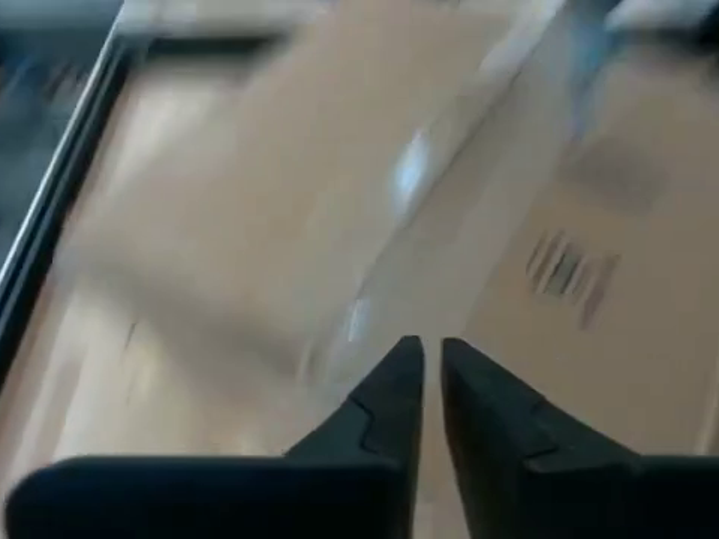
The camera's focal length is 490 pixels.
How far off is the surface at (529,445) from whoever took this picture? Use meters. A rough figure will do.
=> 0.06 meters
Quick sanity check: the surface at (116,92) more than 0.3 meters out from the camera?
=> yes
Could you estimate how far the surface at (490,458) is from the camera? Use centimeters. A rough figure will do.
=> 7 centimeters
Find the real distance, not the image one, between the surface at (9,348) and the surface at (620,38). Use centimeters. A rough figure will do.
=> 74 centimeters
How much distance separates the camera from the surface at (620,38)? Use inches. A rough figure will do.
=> 24 inches
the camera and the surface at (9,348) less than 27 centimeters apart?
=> no
